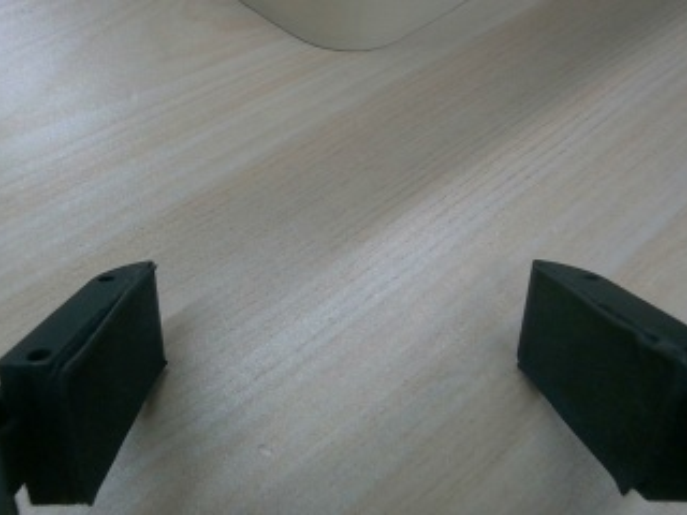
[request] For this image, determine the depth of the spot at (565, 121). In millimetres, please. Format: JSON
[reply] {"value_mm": 148}
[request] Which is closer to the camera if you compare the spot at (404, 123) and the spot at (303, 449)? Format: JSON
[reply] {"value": "spot at (303, 449)"}
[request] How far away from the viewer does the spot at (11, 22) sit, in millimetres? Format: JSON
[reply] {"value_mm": 151}
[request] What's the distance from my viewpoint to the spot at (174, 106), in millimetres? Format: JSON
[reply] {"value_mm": 138}
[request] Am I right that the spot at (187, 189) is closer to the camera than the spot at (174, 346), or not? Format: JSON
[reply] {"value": false}
